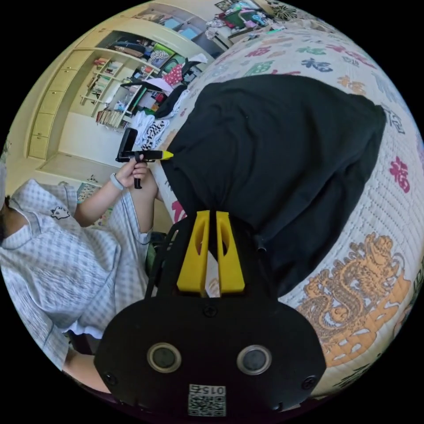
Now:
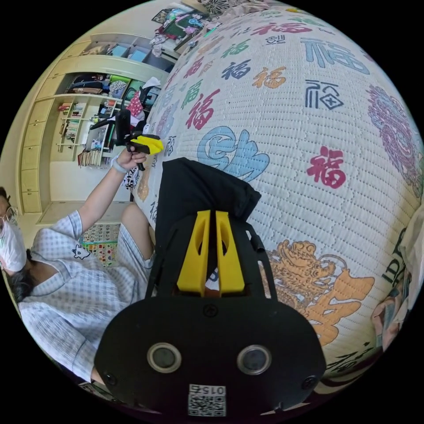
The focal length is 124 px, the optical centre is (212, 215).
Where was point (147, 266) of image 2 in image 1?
[142, 241]
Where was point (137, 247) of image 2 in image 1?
[135, 215]
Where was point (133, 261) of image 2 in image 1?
[126, 229]
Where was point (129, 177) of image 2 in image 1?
[150, 138]
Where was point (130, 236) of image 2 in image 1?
[132, 200]
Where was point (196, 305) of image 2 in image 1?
on the gripper
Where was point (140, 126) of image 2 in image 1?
[179, 91]
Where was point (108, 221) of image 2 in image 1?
hidden
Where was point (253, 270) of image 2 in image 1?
on the gripper
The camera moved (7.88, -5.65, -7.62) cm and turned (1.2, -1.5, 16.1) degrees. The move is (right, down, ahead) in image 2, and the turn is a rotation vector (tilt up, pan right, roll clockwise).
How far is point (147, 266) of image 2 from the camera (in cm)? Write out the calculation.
Match in image 1: (142, 241)
Lens distortion: too large to triangulate
Estimated depth ~ 45.8 cm
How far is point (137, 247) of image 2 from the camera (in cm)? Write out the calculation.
Match in image 1: (135, 215)
Lens distortion: too large to triangulate
Estimated depth ~ 46.8 cm
